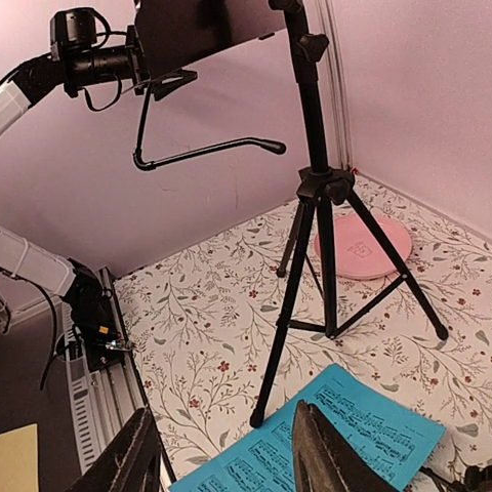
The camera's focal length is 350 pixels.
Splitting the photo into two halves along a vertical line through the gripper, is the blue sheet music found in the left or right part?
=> right
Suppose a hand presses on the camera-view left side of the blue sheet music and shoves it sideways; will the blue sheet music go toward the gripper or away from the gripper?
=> away from the gripper
